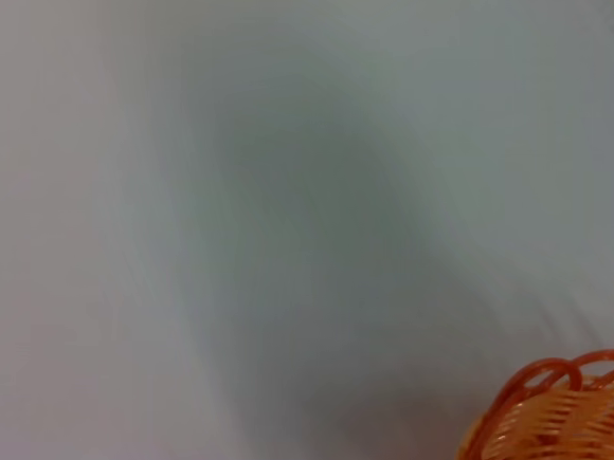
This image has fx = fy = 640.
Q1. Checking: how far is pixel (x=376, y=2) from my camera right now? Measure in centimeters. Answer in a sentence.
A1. The z-distance from the camera to pixel (x=376, y=2) is 33.2 cm.

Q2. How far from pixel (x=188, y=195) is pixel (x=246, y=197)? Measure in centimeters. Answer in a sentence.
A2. The distance of pixel (x=246, y=197) from pixel (x=188, y=195) is about 2.3 cm.

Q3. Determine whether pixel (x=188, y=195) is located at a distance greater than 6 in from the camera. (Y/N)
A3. Y

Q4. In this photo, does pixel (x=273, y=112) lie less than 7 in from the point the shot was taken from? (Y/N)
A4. N

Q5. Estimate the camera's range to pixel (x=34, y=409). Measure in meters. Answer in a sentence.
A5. In camera coordinates, pixel (x=34, y=409) has a depth of 0.200 m.

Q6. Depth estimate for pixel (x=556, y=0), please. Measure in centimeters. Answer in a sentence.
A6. Looking through the camera, pixel (x=556, y=0) is about 38.4 cm away.

